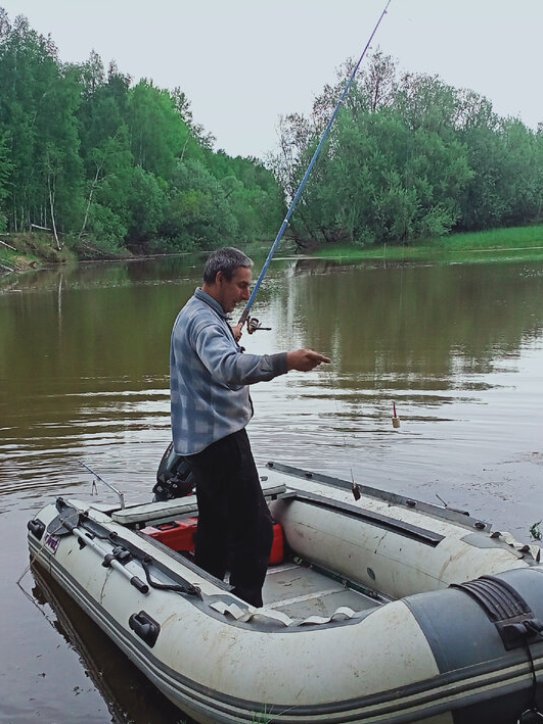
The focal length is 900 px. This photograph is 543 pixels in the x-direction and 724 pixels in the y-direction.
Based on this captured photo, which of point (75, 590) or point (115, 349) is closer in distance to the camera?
point (75, 590)

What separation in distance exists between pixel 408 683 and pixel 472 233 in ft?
159

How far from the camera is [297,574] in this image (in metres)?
5.16

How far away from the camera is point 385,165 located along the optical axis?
149 ft

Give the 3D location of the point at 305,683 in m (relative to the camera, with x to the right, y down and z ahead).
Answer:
(0.12, 1.14, 3.13)

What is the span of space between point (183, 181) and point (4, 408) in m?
50.9

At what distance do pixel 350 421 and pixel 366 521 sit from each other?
180 inches

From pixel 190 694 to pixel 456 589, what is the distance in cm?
113

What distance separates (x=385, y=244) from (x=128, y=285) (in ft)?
63.0

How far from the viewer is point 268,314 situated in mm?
19100

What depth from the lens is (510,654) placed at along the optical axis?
312cm

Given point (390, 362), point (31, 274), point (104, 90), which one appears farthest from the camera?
point (104, 90)

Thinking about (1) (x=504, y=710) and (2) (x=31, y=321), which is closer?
(1) (x=504, y=710)

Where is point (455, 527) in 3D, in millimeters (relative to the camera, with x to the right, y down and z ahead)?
(892, 805, 4363)

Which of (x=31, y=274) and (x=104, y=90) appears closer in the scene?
(x=31, y=274)

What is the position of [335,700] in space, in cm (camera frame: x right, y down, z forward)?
(22, 117, 307)

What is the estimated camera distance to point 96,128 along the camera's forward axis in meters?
58.2

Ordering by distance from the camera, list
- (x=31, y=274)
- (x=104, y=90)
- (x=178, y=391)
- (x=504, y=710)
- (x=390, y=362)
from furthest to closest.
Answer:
(x=104, y=90)
(x=31, y=274)
(x=390, y=362)
(x=178, y=391)
(x=504, y=710)

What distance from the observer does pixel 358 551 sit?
15.5 ft

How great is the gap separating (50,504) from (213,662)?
9.01 ft

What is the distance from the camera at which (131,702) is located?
4090mm

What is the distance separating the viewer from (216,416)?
4.00 meters

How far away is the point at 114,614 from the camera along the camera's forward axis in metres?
4.32
